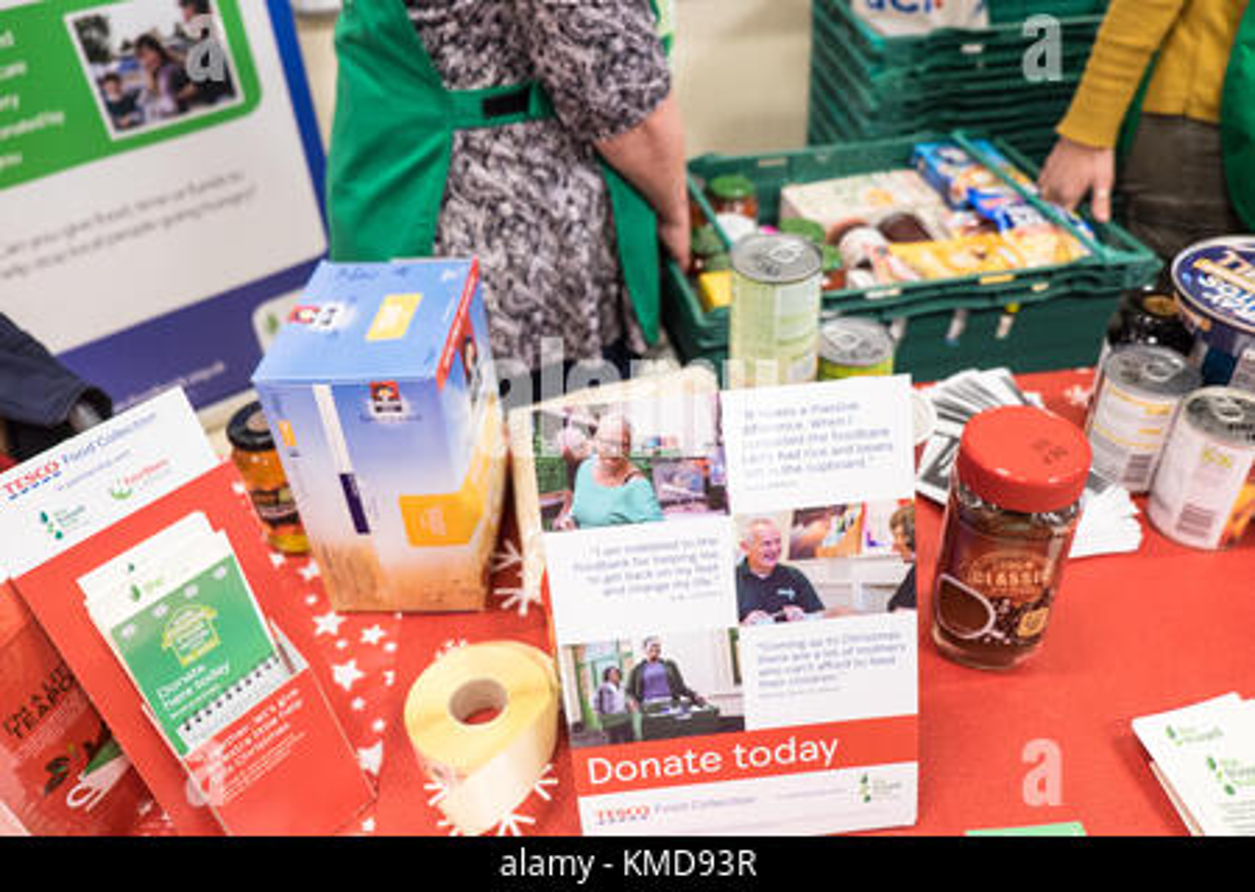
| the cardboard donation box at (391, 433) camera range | 0.96 meters. |
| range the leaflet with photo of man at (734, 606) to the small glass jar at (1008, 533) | 0.19 meters. |
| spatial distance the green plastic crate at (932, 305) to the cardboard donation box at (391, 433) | 0.68 meters. |
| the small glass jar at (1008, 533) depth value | 0.90 meters. |
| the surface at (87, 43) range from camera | 1.74 meters. |
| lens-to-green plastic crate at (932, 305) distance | 1.42 meters. |
